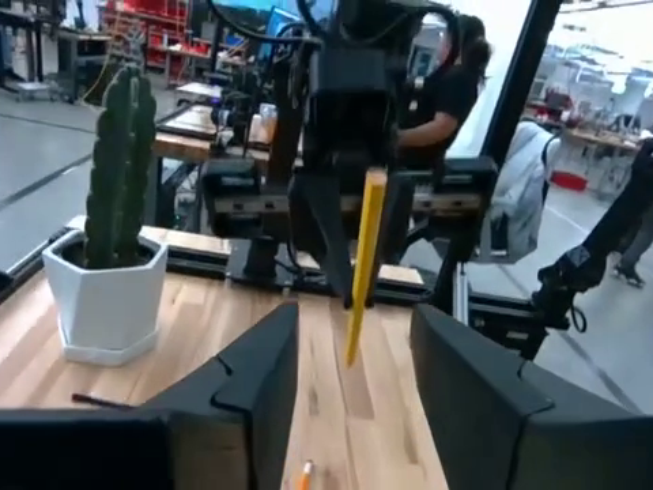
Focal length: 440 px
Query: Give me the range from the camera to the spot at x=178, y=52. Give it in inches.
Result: 188.2
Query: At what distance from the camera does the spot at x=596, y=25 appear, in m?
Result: 4.405
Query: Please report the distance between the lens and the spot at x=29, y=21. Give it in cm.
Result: 518.5
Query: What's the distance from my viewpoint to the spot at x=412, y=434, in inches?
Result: 22.3
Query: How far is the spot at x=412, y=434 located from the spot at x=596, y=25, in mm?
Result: 5236
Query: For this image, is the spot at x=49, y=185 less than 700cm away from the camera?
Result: Yes
